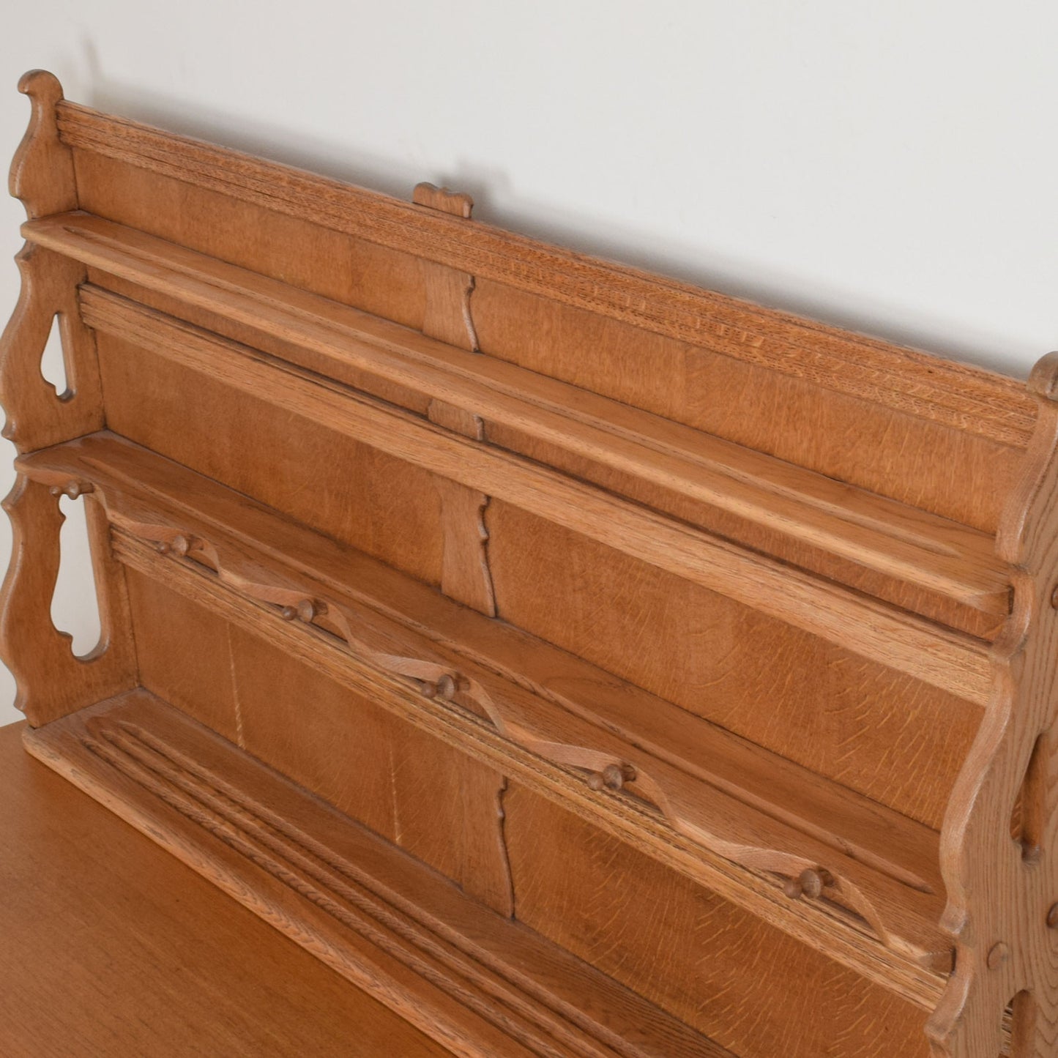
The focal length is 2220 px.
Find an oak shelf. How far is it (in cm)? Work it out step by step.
Position in the image: (531, 706)
Opposite edges: (42, 452), (950, 953)
Apparent span = sqrt((950 - 42)^2 + (953 - 452)^2) = 1037 px
True span: about 91.8 cm
Distance from the camera = focal length * true span / apparent span = 2220 * 91.8 / 1037 = 196.5 cm
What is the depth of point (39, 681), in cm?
252.3
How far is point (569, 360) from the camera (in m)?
1.907
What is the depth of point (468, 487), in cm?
202.8
